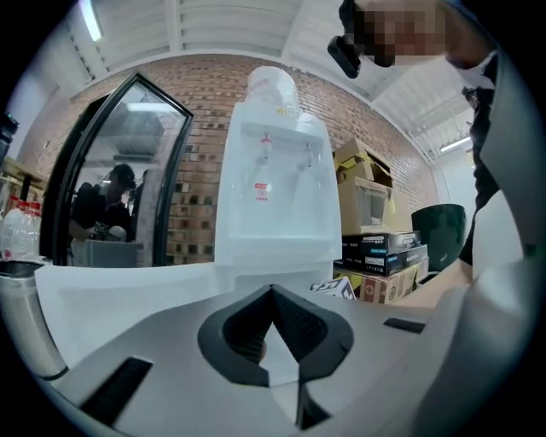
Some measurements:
The camera sees the surface at <374, 129> at a depth of 115.3 cm.
In camera coordinates, the surface at <224, 113> has a depth of 66.7 cm.
From the lens, the surface at <270, 235> is about 29.5 cm away.
